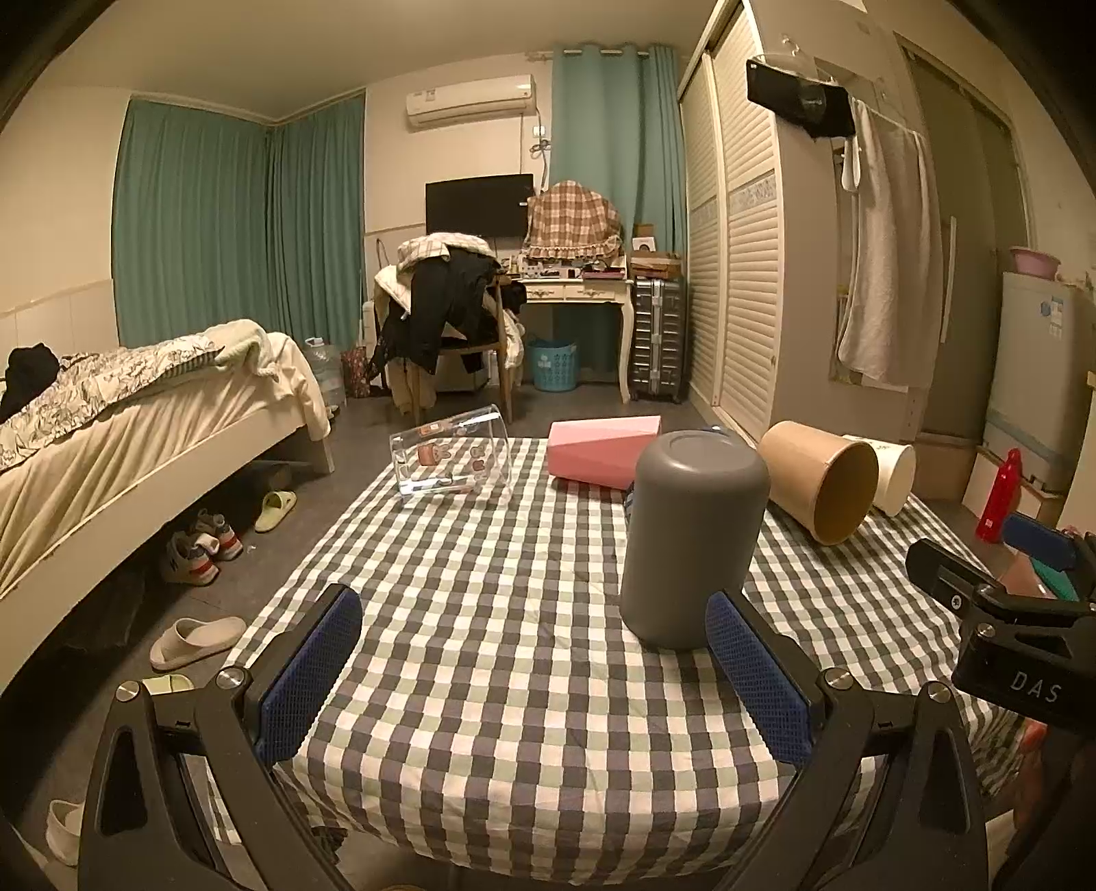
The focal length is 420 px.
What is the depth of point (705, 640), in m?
0.196
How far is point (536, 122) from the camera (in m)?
2.121
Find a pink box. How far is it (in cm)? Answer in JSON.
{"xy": [599, 449], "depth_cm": 34.7}
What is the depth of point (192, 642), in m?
0.690
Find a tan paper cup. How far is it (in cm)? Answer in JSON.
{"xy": [896, 459], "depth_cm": 27.3}
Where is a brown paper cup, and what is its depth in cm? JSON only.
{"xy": [823, 474], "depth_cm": 24.6}
